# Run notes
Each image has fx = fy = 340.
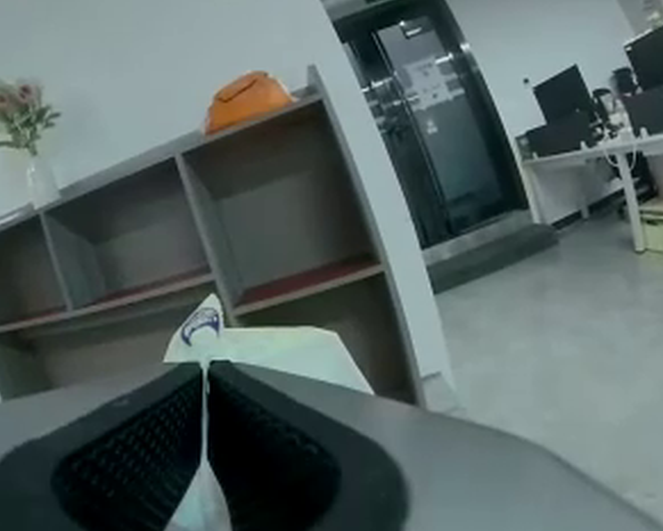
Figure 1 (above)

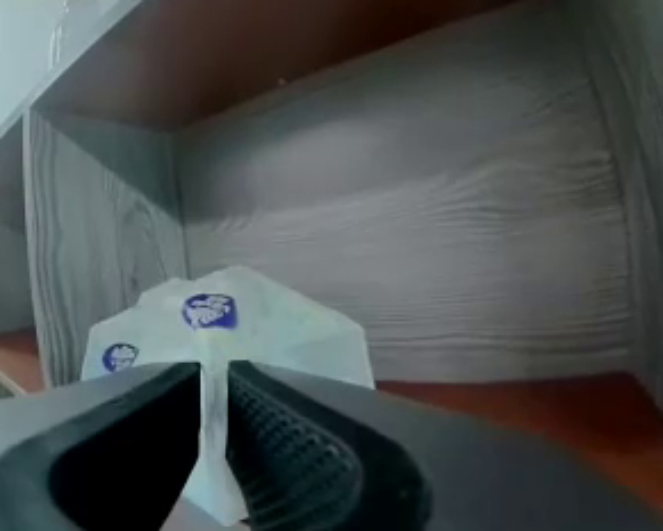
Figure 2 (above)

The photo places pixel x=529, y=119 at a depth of 17 cm.
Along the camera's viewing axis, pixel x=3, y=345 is 29 cm out.
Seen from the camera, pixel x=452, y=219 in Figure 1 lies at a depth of 356 cm.
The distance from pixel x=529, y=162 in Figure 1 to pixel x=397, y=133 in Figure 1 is 137 cm.
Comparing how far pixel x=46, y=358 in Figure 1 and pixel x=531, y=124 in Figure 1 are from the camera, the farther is pixel x=531, y=124 in Figure 1.
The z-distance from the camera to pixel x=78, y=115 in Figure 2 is 18 cm.
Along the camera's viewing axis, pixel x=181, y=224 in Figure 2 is 27 cm out.
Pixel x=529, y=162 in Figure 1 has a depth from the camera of 337 cm.
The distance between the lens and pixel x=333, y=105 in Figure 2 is 21 cm.
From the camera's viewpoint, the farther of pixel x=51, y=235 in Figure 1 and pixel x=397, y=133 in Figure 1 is pixel x=397, y=133 in Figure 1.
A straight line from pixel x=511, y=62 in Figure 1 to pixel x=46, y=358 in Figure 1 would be 421 cm long.
